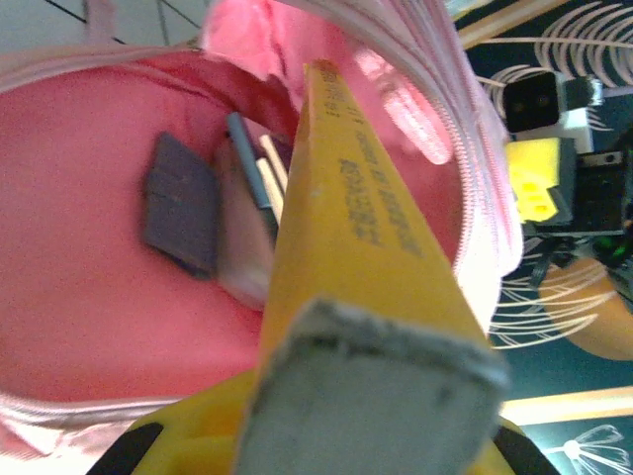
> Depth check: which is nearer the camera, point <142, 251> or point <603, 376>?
Point <142, 251>.
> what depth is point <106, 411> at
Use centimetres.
16.8 cm.
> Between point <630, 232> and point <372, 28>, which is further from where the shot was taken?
Point <630, 232>.
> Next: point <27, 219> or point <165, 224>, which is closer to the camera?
Point <27, 219>.
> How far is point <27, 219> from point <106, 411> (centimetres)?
14.3 cm.
